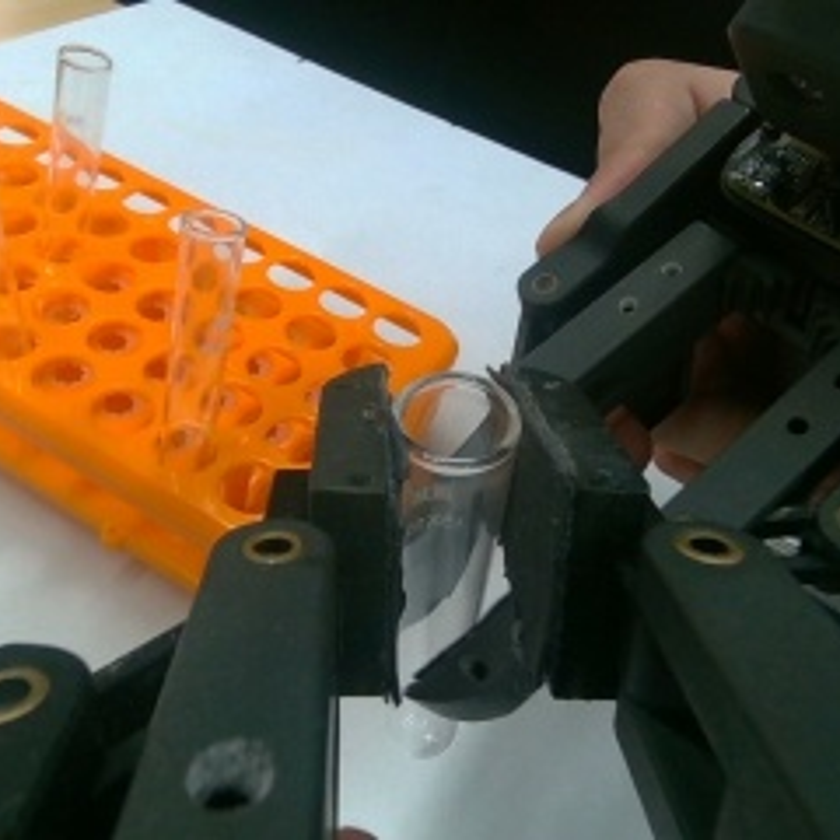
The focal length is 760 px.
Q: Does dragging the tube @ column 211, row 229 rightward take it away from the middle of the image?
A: No
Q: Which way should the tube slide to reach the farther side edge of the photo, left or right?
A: Right
